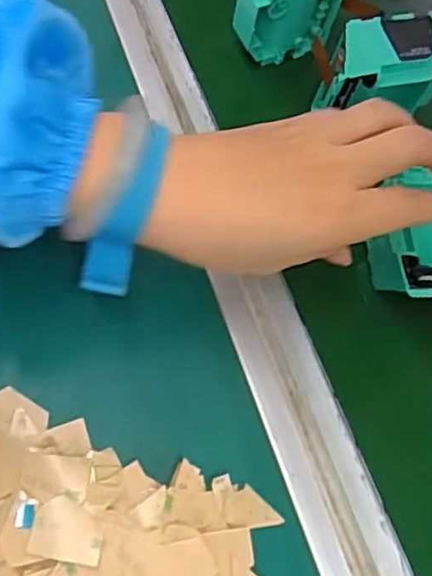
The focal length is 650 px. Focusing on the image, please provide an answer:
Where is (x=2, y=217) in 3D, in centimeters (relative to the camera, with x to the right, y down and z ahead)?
(-8.0, -2.7, 23.9)

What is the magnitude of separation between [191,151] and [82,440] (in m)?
0.14

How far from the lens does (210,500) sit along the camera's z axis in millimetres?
303

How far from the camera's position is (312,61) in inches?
16.48

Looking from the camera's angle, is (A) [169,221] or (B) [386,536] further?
(B) [386,536]

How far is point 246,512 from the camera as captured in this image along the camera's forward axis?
305 mm

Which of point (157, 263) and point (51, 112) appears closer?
point (51, 112)

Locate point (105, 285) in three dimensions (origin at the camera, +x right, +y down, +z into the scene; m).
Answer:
(-0.050, -0.002, 0.298)

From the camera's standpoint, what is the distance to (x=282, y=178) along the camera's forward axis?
0.27 metres

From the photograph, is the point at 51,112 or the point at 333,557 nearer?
the point at 51,112

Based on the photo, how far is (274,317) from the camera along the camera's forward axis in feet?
1.13

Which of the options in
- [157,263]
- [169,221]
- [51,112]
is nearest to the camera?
[51,112]

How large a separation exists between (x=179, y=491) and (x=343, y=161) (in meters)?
0.16

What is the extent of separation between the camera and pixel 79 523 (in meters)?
0.29

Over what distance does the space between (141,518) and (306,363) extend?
0.11 meters

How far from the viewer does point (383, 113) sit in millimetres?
286

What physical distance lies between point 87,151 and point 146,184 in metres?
0.03

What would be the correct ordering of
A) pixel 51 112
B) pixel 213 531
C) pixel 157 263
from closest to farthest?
1. pixel 51 112
2. pixel 213 531
3. pixel 157 263

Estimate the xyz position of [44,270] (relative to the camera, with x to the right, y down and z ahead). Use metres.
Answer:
(-0.091, -0.010, 0.343)

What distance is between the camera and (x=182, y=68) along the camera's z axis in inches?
15.92

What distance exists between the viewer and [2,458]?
0.30 meters

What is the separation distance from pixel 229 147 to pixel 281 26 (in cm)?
15.7

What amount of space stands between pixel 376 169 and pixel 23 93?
15.4cm
